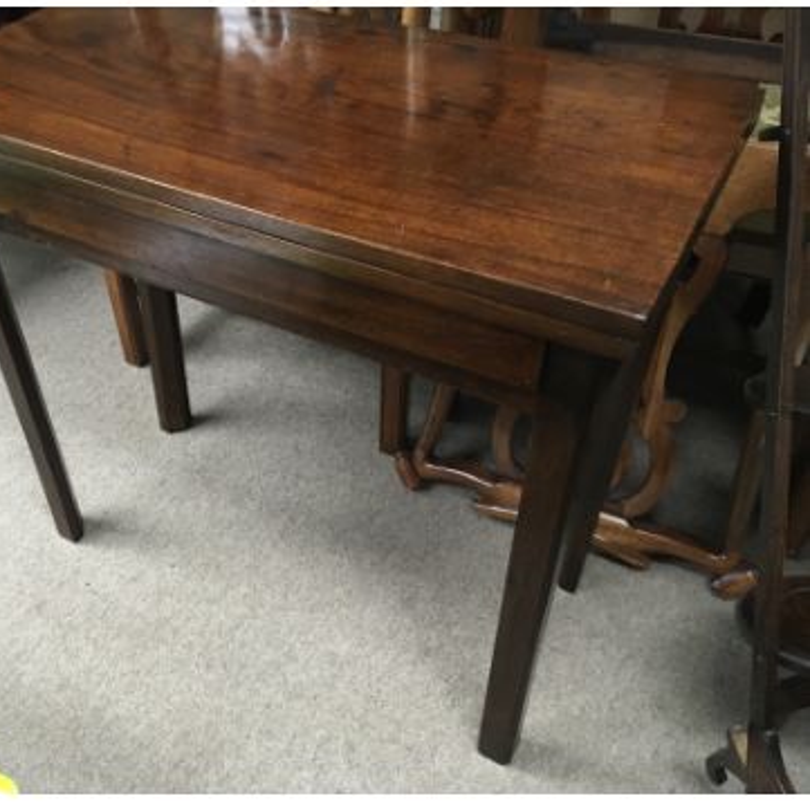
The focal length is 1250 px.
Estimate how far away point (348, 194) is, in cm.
133.3
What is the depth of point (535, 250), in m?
1.24
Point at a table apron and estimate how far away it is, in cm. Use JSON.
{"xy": [256, 281], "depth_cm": 139.0}
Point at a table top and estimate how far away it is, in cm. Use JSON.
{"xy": [364, 144], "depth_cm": 141.1}
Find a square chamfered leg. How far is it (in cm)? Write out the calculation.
Position in the image: (537, 541)
Opposite edges: (496, 761), (573, 353)
Size in pixels = √((573 − 496)² + (761 − 353)²) = 415 px
Actual size ≈ 46.3 cm
Distance from the camera = focal length × actual size / size in pixels = 1250 × 46.3 / 415 = 139.5 cm
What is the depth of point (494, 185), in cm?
133.4
